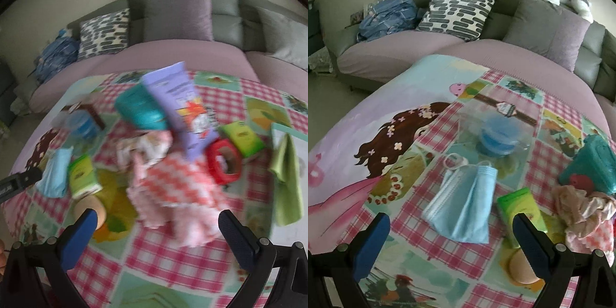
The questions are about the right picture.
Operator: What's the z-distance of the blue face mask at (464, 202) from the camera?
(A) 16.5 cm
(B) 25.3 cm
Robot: (A)
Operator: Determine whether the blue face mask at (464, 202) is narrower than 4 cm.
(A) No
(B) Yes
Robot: (A)
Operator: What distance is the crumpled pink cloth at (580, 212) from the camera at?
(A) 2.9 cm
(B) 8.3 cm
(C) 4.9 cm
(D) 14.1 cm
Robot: (D)
